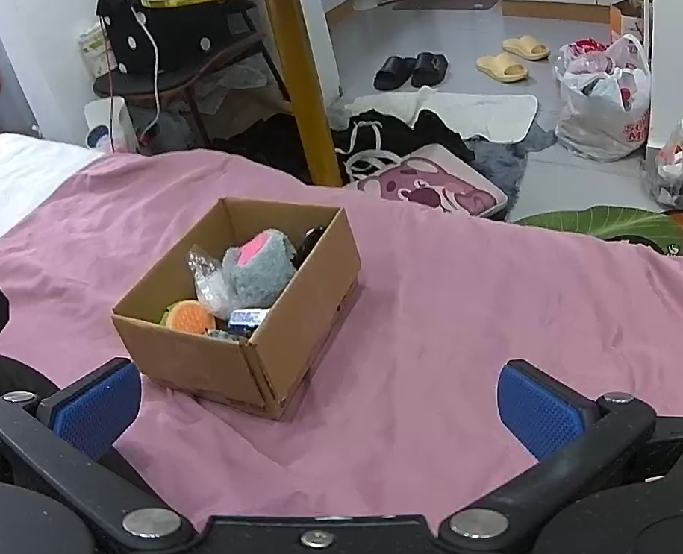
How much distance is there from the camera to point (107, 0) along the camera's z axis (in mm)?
1265

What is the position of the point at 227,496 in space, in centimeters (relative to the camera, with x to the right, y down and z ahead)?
(-8.6, 17.0, 40.0)

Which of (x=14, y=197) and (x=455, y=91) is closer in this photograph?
(x=14, y=197)

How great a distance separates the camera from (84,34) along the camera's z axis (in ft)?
4.785

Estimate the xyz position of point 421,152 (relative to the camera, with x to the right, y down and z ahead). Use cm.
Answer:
(20.7, -31.7, 139.8)

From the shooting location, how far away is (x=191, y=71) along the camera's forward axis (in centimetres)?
134.9

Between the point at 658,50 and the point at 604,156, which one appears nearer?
the point at 658,50

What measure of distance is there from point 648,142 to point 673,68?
0.694 feet

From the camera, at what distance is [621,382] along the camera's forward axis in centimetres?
41.8

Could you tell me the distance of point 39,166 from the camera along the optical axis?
99.8 centimetres

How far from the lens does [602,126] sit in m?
1.308

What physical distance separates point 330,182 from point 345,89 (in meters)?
0.839

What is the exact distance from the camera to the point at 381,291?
1.849 ft

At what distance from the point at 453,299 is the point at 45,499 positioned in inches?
19.57

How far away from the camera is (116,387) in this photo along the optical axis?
0.374 feet

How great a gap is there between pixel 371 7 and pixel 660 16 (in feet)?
6.694

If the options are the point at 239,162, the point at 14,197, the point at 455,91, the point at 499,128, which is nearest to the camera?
the point at 239,162

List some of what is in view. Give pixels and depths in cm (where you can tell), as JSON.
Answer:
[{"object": "crinkled clear bag", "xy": [208, 285]}, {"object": "pink bedsheet", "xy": [525, 304], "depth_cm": 50.7}, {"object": "dark blue packet", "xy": [247, 319]}, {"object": "orange soft toy", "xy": [189, 317]}, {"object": "yellow leg", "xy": [298, 72], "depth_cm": 115.1}, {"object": "open cardboard box", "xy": [197, 353], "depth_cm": 43.4}]
